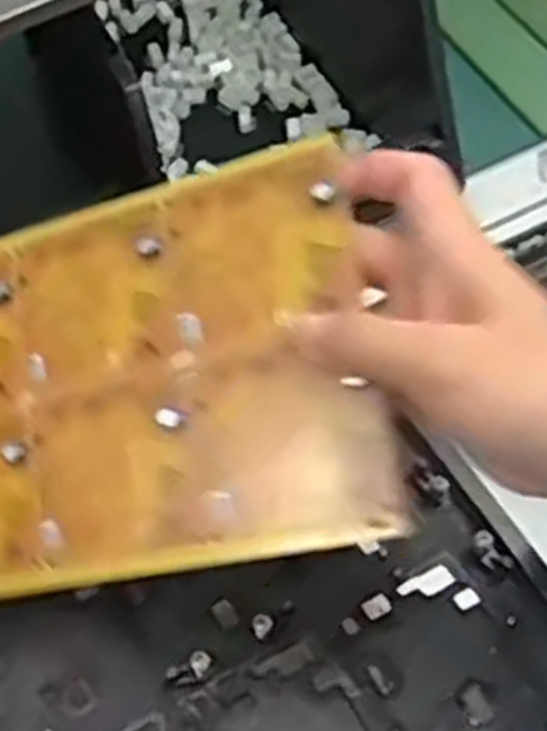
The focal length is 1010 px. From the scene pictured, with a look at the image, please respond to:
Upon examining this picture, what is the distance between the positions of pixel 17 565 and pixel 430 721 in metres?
0.177

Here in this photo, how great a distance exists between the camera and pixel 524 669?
1.395 ft

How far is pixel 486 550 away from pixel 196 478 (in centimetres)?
14.7

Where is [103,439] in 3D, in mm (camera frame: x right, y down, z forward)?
(-66, 28, 383)

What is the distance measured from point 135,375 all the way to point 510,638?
192 millimetres

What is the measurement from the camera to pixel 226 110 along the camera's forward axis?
0.575 metres

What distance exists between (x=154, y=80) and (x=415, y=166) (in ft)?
0.866

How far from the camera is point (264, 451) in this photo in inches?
14.15

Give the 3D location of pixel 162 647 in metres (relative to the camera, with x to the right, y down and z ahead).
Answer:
(-0.048, 0.119, 0.425)

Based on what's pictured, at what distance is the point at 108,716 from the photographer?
0.409 meters

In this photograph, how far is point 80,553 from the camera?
0.383 meters

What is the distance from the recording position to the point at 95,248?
0.397 m

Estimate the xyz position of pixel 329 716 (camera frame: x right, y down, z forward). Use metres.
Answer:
(0.022, 0.143, 0.414)

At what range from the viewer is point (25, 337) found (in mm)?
402

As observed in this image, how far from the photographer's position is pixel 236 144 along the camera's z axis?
1.853ft

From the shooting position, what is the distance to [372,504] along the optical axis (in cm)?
34.4

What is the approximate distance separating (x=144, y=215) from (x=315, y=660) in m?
0.196
